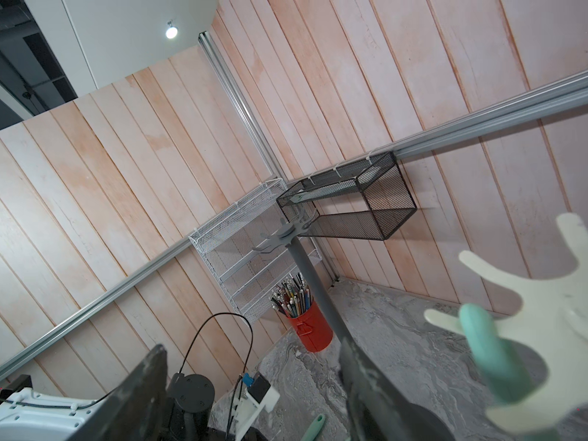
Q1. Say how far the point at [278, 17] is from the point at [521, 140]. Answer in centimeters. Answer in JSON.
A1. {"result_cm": 54.3}

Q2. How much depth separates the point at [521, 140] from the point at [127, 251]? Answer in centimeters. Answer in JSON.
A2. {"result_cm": 22.4}

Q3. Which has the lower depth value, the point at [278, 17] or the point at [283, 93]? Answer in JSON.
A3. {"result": "point at [278, 17]"}

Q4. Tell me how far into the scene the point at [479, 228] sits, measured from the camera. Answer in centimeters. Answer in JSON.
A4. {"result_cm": 54.9}

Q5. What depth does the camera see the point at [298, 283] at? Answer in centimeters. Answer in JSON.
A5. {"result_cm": 75.9}

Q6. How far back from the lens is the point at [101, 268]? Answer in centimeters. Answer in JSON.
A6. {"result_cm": 62.4}

